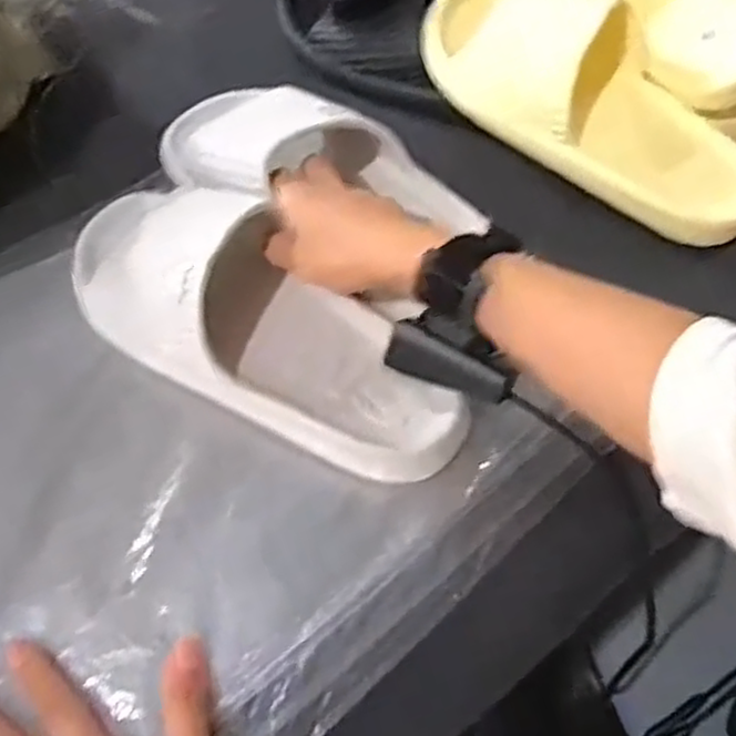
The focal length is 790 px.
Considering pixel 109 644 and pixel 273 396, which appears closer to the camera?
pixel 109 644

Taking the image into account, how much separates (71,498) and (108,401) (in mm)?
58

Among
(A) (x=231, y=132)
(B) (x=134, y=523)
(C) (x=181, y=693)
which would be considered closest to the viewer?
(C) (x=181, y=693)

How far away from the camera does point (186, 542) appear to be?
16.62 inches

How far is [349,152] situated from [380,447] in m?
0.23

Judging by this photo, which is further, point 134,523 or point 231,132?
point 231,132

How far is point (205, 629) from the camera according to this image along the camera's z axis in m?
0.39

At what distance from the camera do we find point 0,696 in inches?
14.74

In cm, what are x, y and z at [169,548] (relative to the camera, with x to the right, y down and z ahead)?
(-10.4, 9.5, 42.0)

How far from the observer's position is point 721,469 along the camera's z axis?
31.4 cm

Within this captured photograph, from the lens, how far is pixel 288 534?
1.389 ft

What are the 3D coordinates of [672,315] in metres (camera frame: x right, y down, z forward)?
(0.140, -0.024, 0.361)

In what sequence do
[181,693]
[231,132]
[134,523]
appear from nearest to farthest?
[181,693]
[134,523]
[231,132]

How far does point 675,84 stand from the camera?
53.5 centimetres

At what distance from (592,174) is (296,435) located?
271 millimetres

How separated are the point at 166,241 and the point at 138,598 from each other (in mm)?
197

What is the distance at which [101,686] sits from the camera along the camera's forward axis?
1.246 feet

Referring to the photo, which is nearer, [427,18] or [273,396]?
[273,396]

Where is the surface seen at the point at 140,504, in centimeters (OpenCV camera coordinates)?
(-12.4, 7.5, 43.6)

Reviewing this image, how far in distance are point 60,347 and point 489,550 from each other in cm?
27.5

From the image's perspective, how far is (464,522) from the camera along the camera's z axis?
419 mm

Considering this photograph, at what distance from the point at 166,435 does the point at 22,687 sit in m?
0.14

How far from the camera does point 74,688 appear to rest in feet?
1.25
